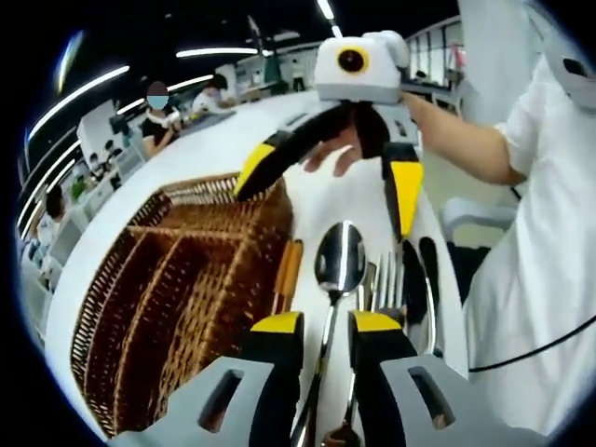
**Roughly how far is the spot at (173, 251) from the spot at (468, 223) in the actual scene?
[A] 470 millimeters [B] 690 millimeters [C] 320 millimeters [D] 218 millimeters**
[A] 470 millimeters

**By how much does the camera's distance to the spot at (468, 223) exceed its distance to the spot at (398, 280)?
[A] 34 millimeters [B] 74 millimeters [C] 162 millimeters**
[C] 162 millimeters

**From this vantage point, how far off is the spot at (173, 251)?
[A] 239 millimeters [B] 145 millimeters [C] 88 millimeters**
[B] 145 millimeters

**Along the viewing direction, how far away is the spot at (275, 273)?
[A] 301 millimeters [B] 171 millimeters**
[B] 171 millimeters

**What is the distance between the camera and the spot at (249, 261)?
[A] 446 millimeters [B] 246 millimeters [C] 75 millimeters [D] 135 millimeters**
[D] 135 millimeters

